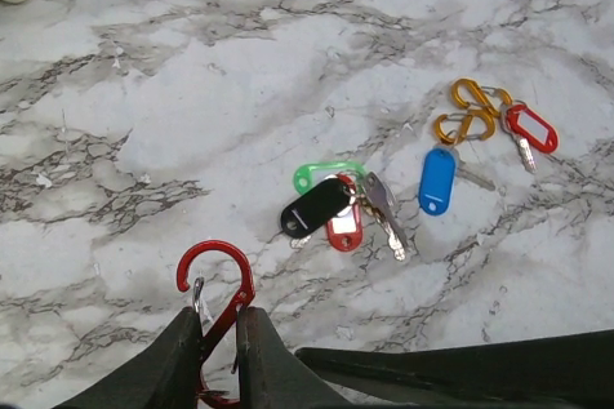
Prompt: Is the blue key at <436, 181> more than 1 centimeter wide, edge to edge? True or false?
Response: true

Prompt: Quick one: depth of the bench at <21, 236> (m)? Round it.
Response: 0.27 meters

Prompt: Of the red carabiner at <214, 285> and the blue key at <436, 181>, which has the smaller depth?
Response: the red carabiner

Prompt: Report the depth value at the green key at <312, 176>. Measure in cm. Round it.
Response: 32 centimeters

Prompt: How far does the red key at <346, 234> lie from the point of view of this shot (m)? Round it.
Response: 0.31 meters

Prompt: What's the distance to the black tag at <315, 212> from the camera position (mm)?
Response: 305 millimeters

